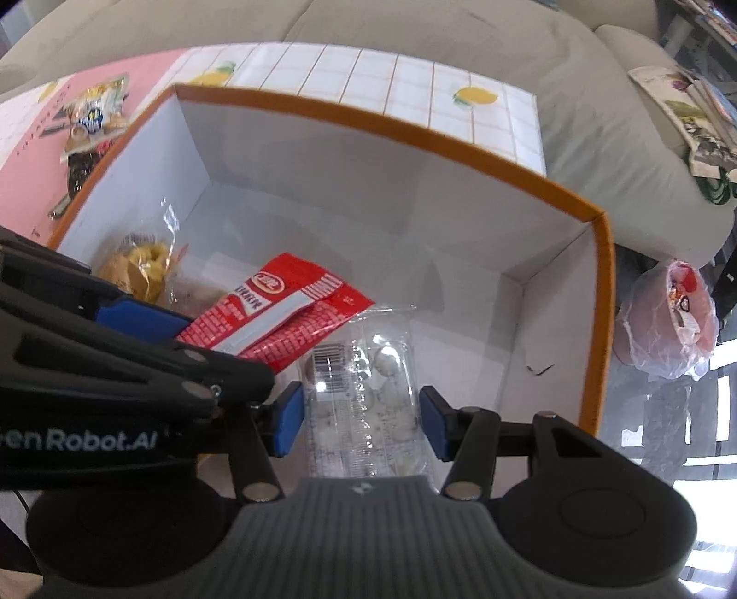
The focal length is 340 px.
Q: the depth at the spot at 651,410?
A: 67.0 centimetres
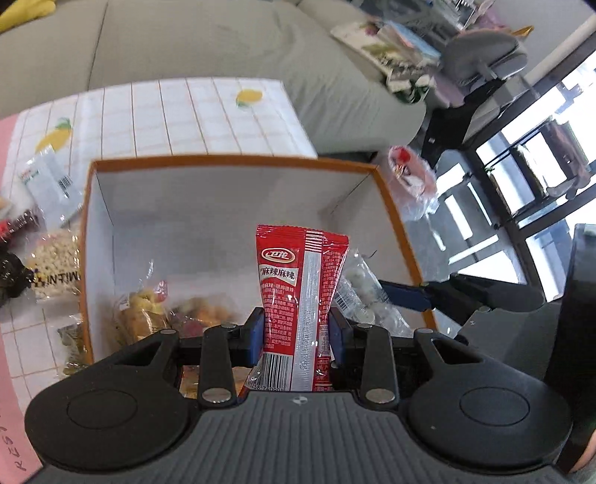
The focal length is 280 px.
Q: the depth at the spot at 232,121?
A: 39.8 centimetres
